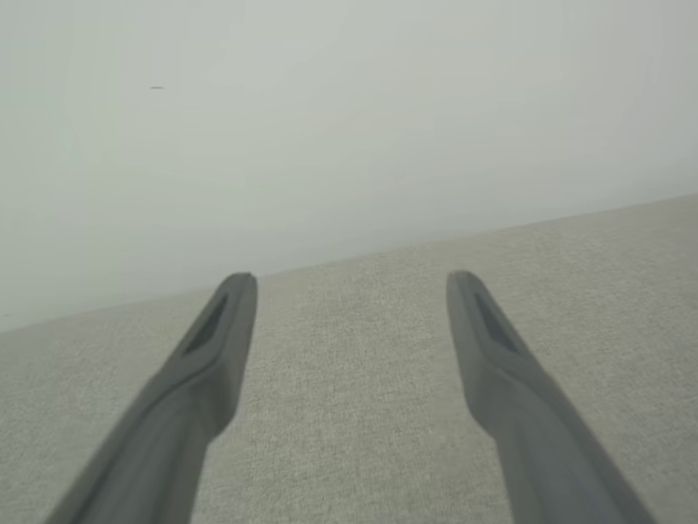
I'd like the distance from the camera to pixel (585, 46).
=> around 0.521 m
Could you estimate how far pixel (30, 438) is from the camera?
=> around 0.293 m
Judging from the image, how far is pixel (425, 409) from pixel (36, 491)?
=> around 0.208 m
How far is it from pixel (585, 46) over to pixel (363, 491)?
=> around 0.529 m
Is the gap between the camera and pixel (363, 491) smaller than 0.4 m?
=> yep
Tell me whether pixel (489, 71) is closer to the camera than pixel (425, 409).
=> nope
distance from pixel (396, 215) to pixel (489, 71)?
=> around 0.196 m
